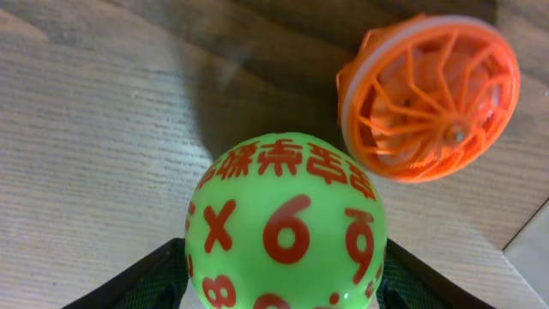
1. Would you say the green ball @ [286, 227] is less than 0.6in from the gripper's fingertips? (Y/N)
N
2. What vertical correction in the tool frame aligns the tool tip with the small orange ridged toy @ [427, 82]?
up 2.2in
3. Gripper needs to go left or right to reach the small orange ridged toy @ [427, 82]?
right
